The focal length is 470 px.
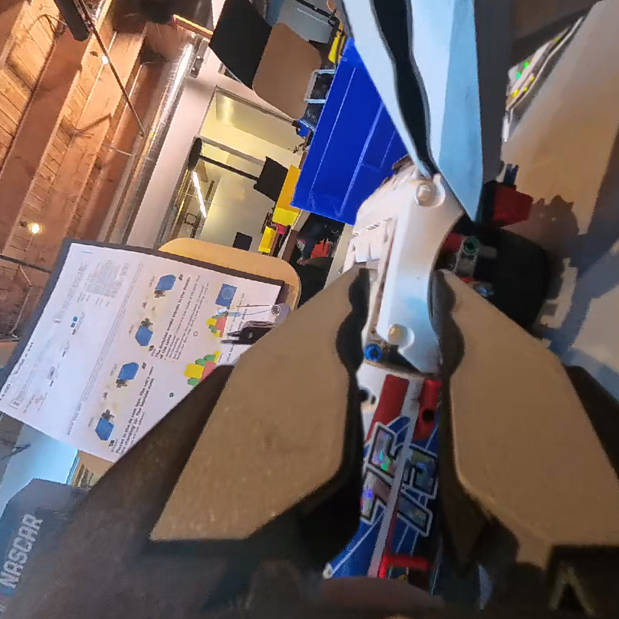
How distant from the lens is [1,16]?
446.5 centimetres

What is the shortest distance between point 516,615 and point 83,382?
77.5 cm

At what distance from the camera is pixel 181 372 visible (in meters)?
0.687

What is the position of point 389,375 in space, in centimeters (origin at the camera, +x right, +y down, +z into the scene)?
(2.9, 2.3, 16.3)

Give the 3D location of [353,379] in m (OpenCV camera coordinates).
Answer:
(0.010, 0.015, 0.097)

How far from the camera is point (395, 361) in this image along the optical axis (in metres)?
0.169

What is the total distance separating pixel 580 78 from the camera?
0.203 meters

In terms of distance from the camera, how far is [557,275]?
0.171 m

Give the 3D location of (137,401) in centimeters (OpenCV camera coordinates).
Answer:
(-21.9, 12.6, 69.7)

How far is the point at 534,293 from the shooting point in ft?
0.569

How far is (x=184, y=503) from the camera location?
0.073 m

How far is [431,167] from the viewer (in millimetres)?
145

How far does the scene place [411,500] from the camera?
0.163m
